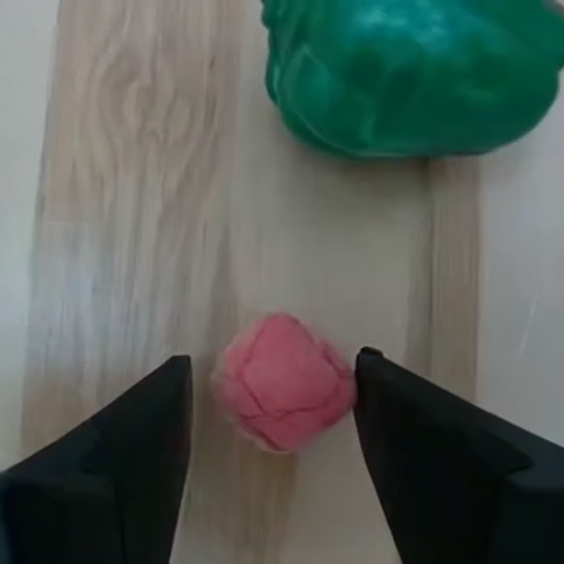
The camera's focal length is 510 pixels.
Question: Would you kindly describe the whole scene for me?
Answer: Two black gripper fingers reach in from the bottom of the photo, with a small, roundish pink object with a creased surface between them. A larger, glossy green object sits at the top, partly out of view. Both are on a pale surface with a wood-grain pattern.

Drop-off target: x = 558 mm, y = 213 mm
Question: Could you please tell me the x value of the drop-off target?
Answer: 558 mm

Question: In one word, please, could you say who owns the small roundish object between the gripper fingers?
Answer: Unknown; the photo can't show that.

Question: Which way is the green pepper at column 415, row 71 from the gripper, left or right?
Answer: Right

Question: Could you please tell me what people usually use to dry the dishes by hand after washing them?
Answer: A tea towel

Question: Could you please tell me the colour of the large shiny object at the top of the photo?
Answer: The large shiny object at the top is green.

